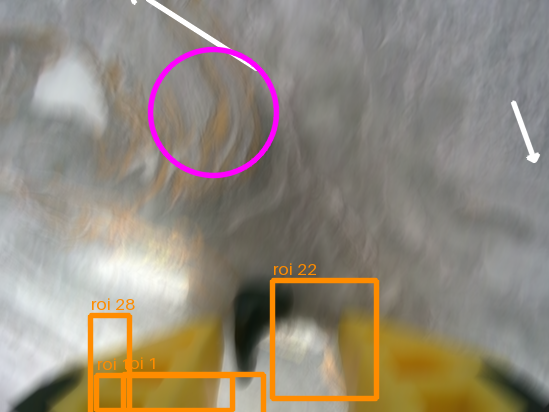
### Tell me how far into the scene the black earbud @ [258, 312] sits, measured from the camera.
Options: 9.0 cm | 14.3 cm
9.0 cm

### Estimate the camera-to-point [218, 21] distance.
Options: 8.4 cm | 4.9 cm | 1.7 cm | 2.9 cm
8.4 cm

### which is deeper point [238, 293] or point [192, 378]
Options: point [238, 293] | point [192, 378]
point [238, 293]

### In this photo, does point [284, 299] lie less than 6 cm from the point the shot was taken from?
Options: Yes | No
No

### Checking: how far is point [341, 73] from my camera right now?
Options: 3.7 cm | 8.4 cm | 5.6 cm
8.4 cm

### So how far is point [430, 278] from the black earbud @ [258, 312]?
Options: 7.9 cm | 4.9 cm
4.9 cm

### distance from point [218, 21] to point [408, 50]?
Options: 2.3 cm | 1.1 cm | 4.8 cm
4.8 cm

